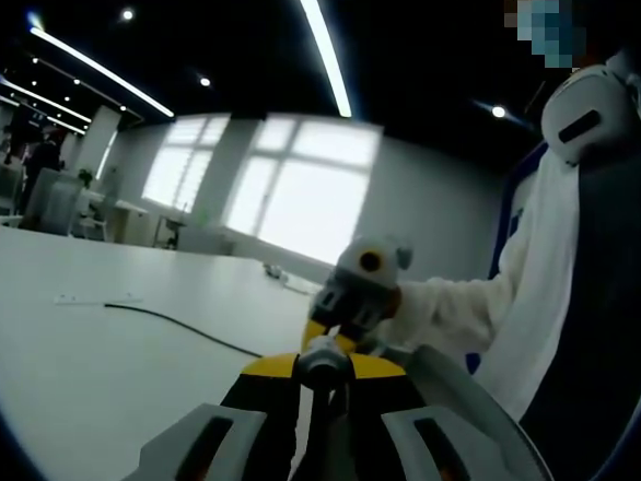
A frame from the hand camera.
Determine the distance from the point at (339, 241) to the point at (441, 294).
[a] 2.13 m
[b] 1.26 m

a

Tell me which of the point at (266, 248) and the point at (357, 259) sits nearer to the lens.
[a] the point at (266, 248)
[b] the point at (357, 259)

b

the depth at the point at (282, 185)?
[a] 1.84 m
[b] 2.66 m
[c] 1.27 m

b

Seen from the camera, which is farther off, the point at (382, 175) or the point at (441, 294)?
[a] the point at (441, 294)
[b] the point at (382, 175)

b

0.1 m: is the point at (342, 261) farther than that from the camera?
[a] No
[b] Yes

b

Depth estimate for the point at (339, 241), please.
[a] 2.47 m
[b] 3.59 m

a

If you stretched a string from the point at (342, 261) straight to the point at (266, 248), how long would it be?
[a] 1.54 m
[b] 2.44 m
[c] 0.97 m
[d] 3.88 m

b

Now find how far the point at (282, 185) is from the point at (357, 259).
[a] 4.23 m
[b] 7.06 m
[c] 2.54 m
[d] 1.52 m

c

